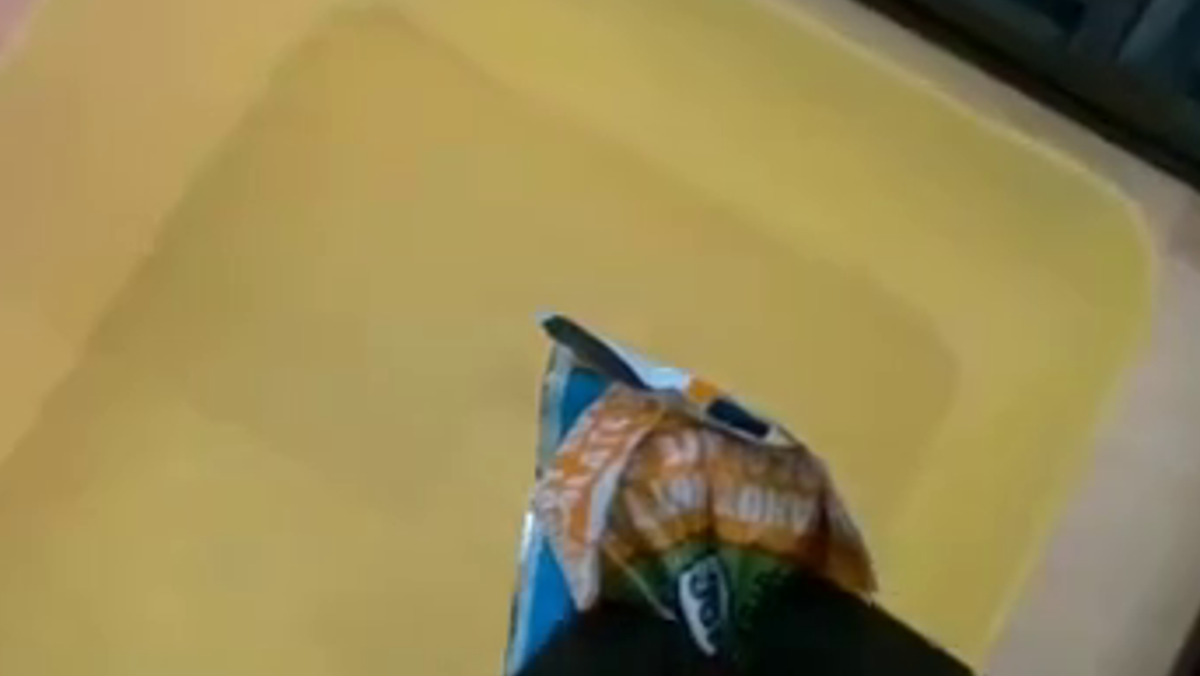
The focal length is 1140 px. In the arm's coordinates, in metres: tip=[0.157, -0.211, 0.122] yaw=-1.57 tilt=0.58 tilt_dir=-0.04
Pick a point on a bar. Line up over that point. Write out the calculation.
Bar: pixel (680, 593)
Going straight down, the gripper lands at: (629, 614)
Gap right in the image ≈ -0.004 m
Gap up in the image ≈ -0.002 m
Image right, in the arm's axes = (cos(yaw), sin(yaw)) = (cos(-1.57), sin(-1.57)) = (0.001, -1.000)
Image up, in the arm's axes = (-sin(yaw), cos(yaw)) = (1.000, 0.001)
Move = gap right * image right + gap up * image up = -0.004 * (0.001, -1.000) + (-0.002) * (1.000, 0.001) = (-0.002, 0.004) m
Goal = tip + move = (0.157, -0.211) + (-0.002, 0.004) = (0.155, -0.207) m
Distance to move = sqrt((-0.002)^2 + 0.004^2) = 0.004 m
Lined up before the move (within 0.02 m)? 0.004 < 0.02, so yes
